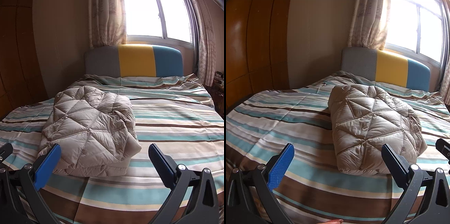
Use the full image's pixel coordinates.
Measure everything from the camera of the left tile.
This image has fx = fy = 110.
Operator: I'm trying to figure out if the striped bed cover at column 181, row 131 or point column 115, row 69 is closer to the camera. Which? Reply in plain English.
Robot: Between the striped bed cover at column 181, row 131 and point column 115, row 69, the lens is nearest to the striped bed cover at column 181, row 131.
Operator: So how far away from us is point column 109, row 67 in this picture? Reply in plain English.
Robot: The photo places point column 109, row 67 at a depth of 40.6 inches.
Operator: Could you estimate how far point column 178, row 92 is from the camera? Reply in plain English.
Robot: In this image, the depth of point column 178, row 92 is roughly 29.1 inches.
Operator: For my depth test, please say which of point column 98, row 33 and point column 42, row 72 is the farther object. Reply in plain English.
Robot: As for point column 98, row 33 and point column 42, row 72, the farther away is point column 42, row 72.
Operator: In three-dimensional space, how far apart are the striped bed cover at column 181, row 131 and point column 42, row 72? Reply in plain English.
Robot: The Euclidean distance from the striped bed cover at column 181, row 131 to point column 42, row 72 measures 78.5 inches.
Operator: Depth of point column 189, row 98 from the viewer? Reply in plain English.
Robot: The scene depth at point column 189, row 98 is 25.8 inches.
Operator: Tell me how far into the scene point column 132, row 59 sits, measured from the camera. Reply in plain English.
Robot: The range from the camera to point column 132, row 59 is 38.4 inches.
